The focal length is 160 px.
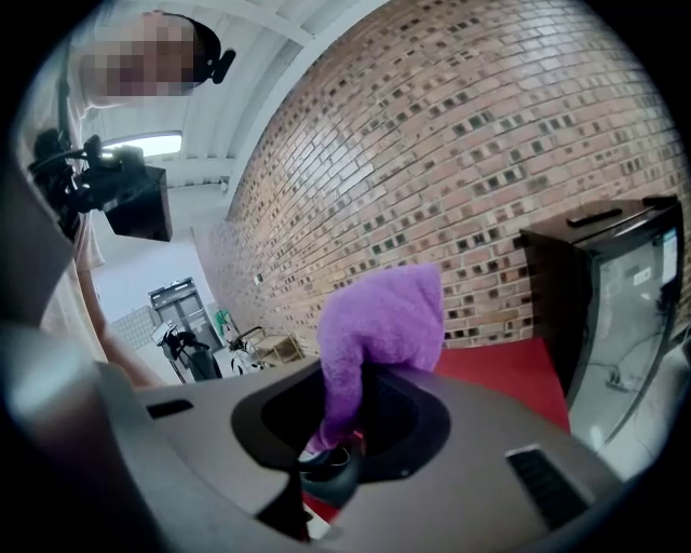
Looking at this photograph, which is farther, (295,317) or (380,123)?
(295,317)

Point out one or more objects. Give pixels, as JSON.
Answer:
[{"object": "purple cloth", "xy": [383, 323]}]

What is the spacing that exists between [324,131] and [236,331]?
17.212 feet

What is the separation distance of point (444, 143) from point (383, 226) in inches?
17.83

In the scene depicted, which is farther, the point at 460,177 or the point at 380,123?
the point at 380,123

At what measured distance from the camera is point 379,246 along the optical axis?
81.6cm

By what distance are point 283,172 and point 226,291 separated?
363.6 cm

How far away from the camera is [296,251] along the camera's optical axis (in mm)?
1241

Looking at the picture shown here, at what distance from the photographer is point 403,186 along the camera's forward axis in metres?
0.65

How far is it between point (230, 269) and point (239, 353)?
1.47 metres

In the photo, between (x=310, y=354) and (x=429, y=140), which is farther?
(x=310, y=354)

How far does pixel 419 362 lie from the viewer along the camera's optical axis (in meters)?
0.09

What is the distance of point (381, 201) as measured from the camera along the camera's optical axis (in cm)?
72.8

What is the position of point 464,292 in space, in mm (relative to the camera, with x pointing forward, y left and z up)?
(627, -541, -83)

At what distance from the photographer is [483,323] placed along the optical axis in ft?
1.98

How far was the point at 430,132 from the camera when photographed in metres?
0.49

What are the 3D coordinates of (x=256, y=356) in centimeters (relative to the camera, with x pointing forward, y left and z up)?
(203.0, 125.3, -120.2)

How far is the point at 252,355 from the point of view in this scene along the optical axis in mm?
2030
